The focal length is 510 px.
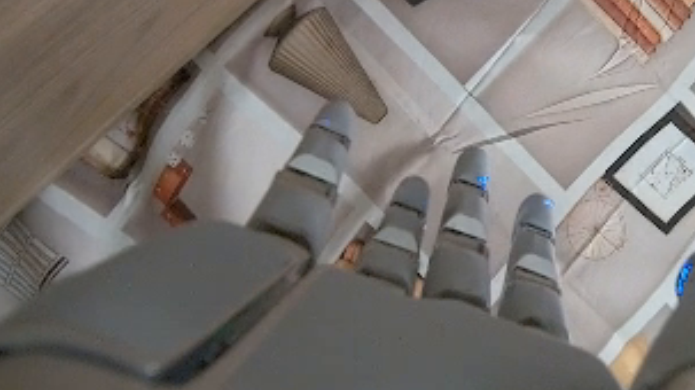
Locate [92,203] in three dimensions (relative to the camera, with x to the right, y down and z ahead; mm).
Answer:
(-237, 6, 615)

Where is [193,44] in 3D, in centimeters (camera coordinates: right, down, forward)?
(-13.5, -13.4, 55.4)

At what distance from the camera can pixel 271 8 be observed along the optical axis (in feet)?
1.82

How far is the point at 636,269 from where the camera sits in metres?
0.49

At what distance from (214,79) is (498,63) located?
0.28 meters

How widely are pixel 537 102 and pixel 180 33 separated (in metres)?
0.34

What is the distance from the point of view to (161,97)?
0.59 m

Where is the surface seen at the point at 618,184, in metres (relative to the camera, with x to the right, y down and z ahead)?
(0.293, -0.010, 0.502)

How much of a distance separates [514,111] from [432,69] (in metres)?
0.10

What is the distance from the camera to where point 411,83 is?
1.772 ft

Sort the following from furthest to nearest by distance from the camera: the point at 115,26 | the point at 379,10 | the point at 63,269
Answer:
1. the point at 63,269
2. the point at 379,10
3. the point at 115,26

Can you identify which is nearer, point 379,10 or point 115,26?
point 115,26

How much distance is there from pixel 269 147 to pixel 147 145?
0.390 feet

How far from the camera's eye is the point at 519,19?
504mm

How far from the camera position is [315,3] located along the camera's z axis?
0.55m

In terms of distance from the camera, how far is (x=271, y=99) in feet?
1.84

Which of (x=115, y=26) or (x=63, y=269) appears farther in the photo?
(x=63, y=269)

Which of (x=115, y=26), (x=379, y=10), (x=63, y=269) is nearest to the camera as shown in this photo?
(x=115, y=26)

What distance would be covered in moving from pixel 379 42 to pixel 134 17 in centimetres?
20.4

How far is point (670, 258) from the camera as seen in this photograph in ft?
1.58

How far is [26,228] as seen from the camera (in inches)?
24.21

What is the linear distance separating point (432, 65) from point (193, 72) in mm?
235
